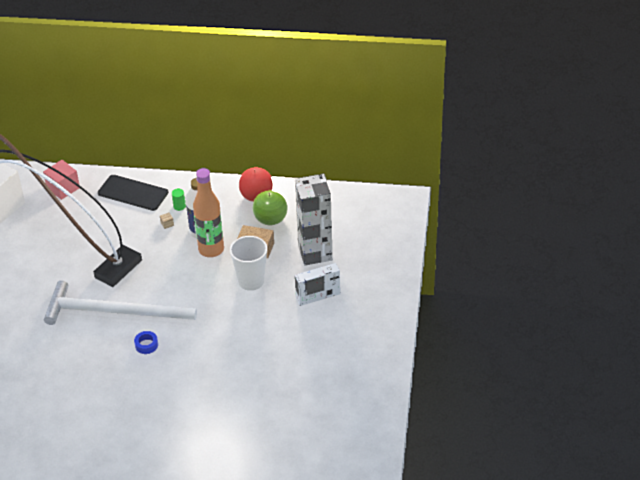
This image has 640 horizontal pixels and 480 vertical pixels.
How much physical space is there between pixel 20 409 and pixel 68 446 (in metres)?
0.15

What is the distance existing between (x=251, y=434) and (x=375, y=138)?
3.620ft

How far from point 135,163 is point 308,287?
97.7 centimetres

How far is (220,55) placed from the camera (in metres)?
3.54

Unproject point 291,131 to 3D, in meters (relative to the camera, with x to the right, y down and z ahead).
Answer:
(-0.075, -0.285, 3.688)

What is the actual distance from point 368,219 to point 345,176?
0.52 m

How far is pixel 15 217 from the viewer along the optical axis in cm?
330.4

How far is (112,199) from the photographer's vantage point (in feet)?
10.95

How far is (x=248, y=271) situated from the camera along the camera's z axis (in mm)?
3061

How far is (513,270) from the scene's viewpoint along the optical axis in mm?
4122

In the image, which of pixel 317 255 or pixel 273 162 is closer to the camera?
pixel 317 255

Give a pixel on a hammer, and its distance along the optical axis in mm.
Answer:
(110, 307), 3061 mm

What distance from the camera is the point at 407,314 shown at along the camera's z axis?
3053 millimetres

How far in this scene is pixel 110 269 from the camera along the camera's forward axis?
10.292 ft

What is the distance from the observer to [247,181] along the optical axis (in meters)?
3.27

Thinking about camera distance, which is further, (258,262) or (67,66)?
(67,66)

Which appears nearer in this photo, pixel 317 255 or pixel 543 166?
pixel 317 255

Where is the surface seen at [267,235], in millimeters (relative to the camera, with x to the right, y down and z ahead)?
(-119, -10, 3178)
